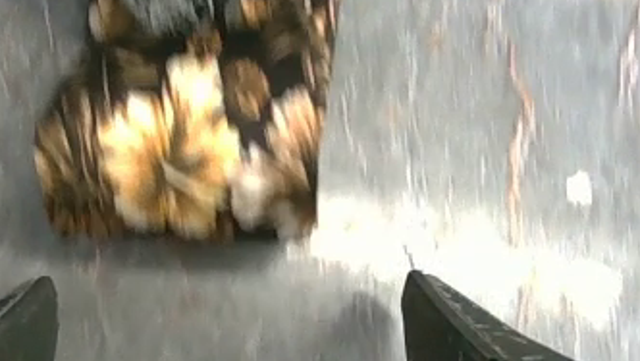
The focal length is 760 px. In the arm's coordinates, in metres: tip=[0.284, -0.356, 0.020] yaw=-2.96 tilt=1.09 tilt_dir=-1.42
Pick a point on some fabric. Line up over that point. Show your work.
Fabric: at (182, 136)
Where the gripper would land: (227, 300)
Error right in the image ≈ -0.010 m
Error up in the image ≈ 0.029 m
Image right, in the arm's axes = (cos(yaw), sin(yaw)) = (cos(-2.96), sin(-2.96)) = (-0.984, -0.181)
Image up, in the arm's axes = (-sin(yaw), cos(yaw)) = (0.181, -0.984)
Move = error right × image right + error up × image up = -0.010 × (-0.984, -0.181) + 0.029 × (0.181, -0.984) = (0.015, -0.027) m
New position = tip + move = (0.284, -0.356) + (0.015, -0.027) = (0.299, -0.383) m
Distance to move = √(0.015² + (-0.027)²) = 0.031 m
Lined up to begin with (within 0.02 m)? 0.031 ≥ 0.02, so no
